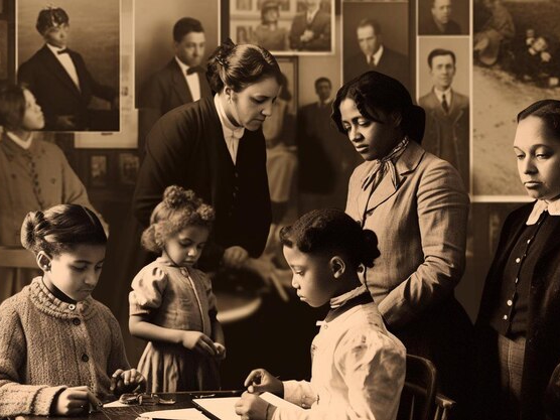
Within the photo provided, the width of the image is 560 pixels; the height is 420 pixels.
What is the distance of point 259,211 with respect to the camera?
4107mm

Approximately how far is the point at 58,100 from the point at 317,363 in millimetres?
2264

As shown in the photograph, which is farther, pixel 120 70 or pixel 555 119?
pixel 120 70

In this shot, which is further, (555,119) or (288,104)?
(288,104)

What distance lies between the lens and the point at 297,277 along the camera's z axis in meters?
2.21

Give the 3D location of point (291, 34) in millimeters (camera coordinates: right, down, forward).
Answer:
(51, -772, 4136)

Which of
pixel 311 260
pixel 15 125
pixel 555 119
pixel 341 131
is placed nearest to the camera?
pixel 311 260

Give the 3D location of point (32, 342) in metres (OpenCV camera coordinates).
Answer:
(-0.63, 0.34, 2.40)

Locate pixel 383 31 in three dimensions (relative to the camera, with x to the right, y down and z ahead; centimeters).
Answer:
(46, -79, 418)

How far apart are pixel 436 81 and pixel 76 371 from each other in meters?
2.36

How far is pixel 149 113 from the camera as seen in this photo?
13.3 feet

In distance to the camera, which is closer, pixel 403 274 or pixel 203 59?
pixel 403 274

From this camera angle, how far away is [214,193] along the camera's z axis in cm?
403

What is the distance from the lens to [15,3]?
4011 mm

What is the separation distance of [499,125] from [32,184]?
6.79 ft

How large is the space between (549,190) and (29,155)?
2280 millimetres

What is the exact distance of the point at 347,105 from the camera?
9.88ft

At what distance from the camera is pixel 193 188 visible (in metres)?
4.00

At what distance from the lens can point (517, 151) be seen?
2.67 meters

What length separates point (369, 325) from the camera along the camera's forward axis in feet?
6.85

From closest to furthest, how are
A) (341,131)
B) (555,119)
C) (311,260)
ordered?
(311,260) < (555,119) < (341,131)

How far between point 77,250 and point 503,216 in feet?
7.68

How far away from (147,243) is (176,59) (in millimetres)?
848
